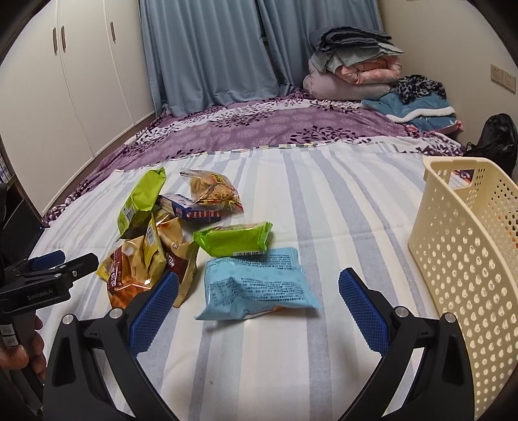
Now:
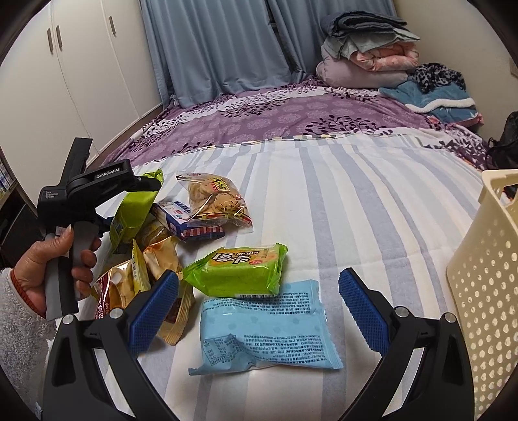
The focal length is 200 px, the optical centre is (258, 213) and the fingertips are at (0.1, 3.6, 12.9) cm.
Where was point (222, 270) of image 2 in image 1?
[223, 233]
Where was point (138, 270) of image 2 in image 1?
[154, 235]
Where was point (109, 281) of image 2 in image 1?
[122, 253]
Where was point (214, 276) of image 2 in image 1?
[216, 239]
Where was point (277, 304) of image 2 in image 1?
[265, 262]
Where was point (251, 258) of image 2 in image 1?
[245, 227]
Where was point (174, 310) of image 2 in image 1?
[182, 271]
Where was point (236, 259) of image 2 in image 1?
[233, 228]
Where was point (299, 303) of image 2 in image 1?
[282, 262]
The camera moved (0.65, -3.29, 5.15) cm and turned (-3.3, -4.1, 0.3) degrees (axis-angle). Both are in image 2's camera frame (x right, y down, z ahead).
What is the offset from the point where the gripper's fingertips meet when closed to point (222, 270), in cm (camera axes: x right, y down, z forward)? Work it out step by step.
Same point in image 1: (223, 233)
Lens distortion: small
With the camera's turn undone = (223, 233) rotated by (3.3, 4.1, -0.3) degrees = (238, 221)
Shift in y = 221 - 270 = -49 px
Pixels from centre = 221 - 213 = 8 px
Depth = (focal length * move down - pixels from centre * move ahead) / shift = (200 * (-3.29) - 8 * 5.15) / (-49) = (-658 - 41.2) / (-49) = -699.2 / (-49) = 14.3 cm
Right of the camera ~ -2.7 cm
Down from the camera ~ 4.2 cm
Offset = (right, down, depth) - fingertips = (-2.7, 4.2, 14.3) - (0.1, 3.6, 12.9) = (-2.8, 0.6, 1.4) cm
Would closing now pinch that exact spot? maybe
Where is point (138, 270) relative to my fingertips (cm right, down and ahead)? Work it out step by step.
Same point in image 1: (154, 235)
Lens distortion: too large to triangulate
Depth ~ 14.5 cm
Right of the camera ~ -10.4 cm
Down from the camera ~ 4.9 cm
Offset = (right, down, depth) - fingertips = (-10.4, 4.9, 14.5) - (0.1, 3.6, 12.9) = (-10.5, 1.3, 1.6) cm
Would closing now pinch that exact spot? no
